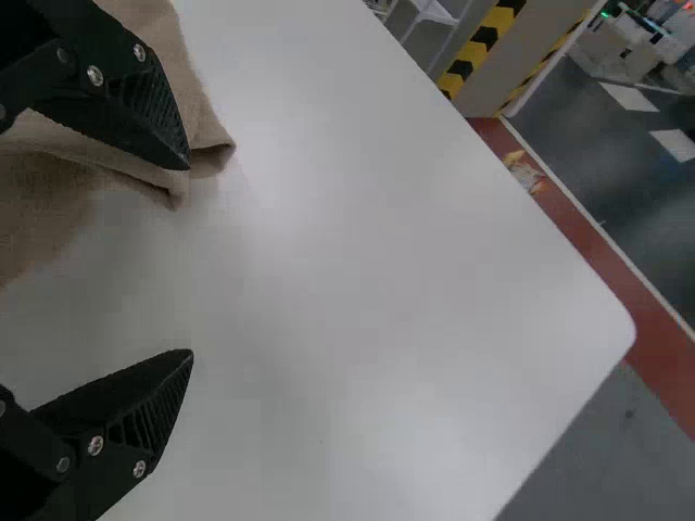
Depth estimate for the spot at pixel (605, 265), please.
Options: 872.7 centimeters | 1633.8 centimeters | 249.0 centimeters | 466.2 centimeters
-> 249.0 centimeters
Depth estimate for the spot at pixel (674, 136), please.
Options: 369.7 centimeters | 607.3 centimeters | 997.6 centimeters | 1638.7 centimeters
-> 607.3 centimeters
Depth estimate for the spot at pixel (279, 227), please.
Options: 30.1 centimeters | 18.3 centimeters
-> 30.1 centimeters
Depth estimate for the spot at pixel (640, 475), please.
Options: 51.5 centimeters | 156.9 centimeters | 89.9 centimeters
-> 156.9 centimeters
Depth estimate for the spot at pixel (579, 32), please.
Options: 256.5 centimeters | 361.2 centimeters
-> 256.5 centimeters
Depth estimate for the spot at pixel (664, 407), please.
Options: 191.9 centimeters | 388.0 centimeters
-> 191.9 centimeters
